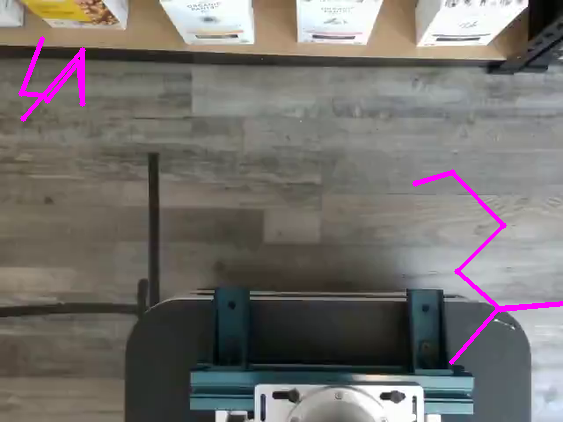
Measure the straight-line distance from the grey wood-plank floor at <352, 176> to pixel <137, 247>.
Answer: That's roughly 42.5 centimetres.
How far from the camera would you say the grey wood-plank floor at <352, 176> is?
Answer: About 99.2 centimetres from the camera.
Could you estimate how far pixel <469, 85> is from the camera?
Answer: About 99.1 centimetres from the camera.
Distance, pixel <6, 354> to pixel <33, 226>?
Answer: Around 24.7 centimetres.
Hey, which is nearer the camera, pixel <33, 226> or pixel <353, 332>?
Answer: That would be pixel <353, 332>.
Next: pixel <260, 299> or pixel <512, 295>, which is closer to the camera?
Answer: Pixel <260, 299> is closest.
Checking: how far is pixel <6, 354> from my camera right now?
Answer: 100.4 centimetres, roughly.
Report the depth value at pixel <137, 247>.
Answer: It's 99.9 centimetres away.
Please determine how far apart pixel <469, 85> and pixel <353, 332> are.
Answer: Close to 57.0 centimetres.
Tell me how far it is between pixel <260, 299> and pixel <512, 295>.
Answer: Roughly 54.2 centimetres.
